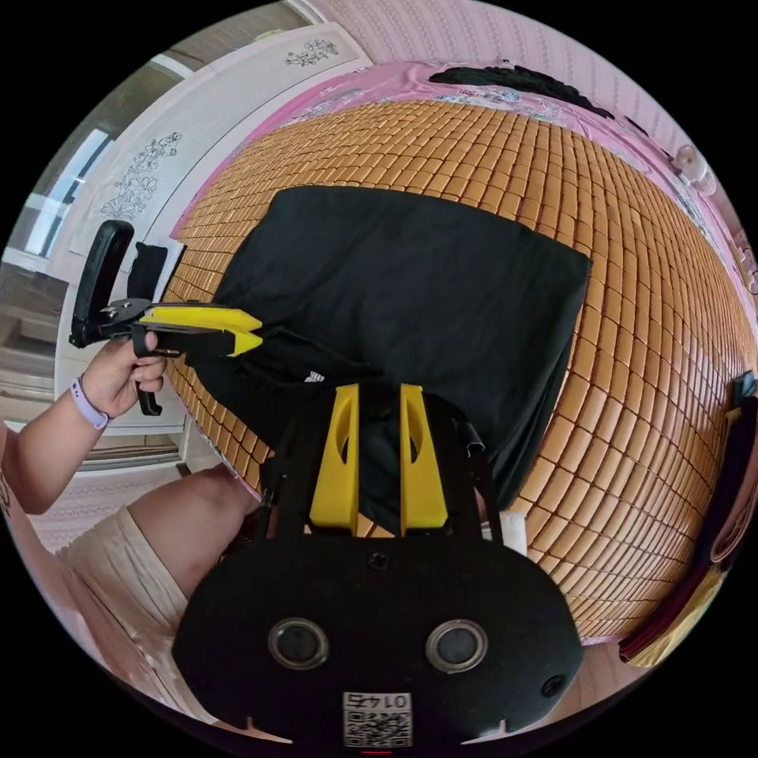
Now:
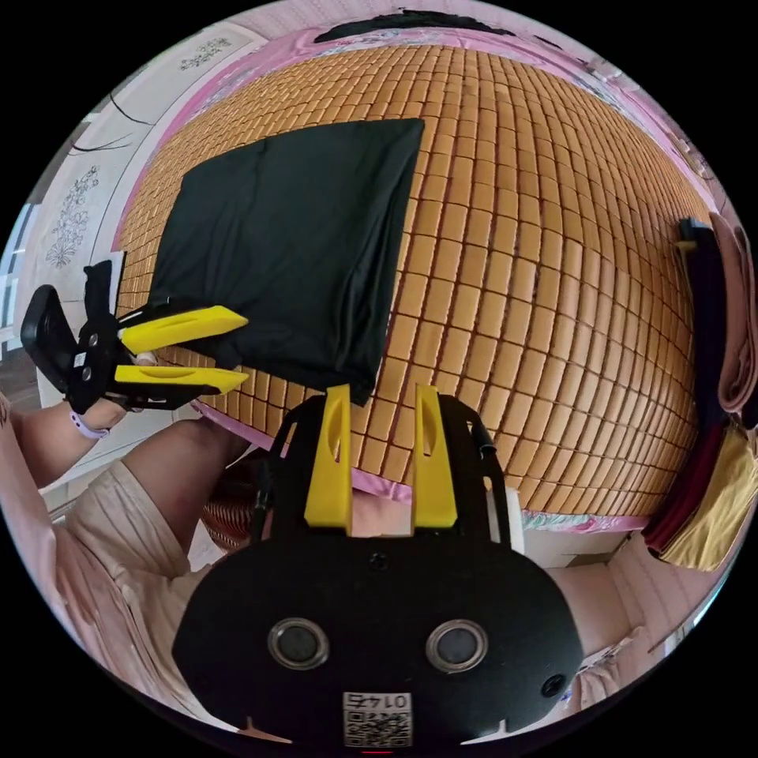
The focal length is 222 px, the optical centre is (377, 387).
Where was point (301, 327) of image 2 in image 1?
hidden
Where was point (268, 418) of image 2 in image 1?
hidden
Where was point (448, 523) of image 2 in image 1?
on the gripper
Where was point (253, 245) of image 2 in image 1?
[382, 343]
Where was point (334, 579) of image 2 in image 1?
on the gripper
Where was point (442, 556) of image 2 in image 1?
on the gripper
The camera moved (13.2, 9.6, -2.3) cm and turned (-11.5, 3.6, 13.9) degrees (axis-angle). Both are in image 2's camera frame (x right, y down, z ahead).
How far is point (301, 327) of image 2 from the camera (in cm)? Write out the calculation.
In image 1: hidden, so can't triangulate
Depth by eye ≈ 22.6 cm
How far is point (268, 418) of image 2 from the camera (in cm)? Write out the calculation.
In image 1: hidden, so can't triangulate
Depth by eye ≈ 26.1 cm
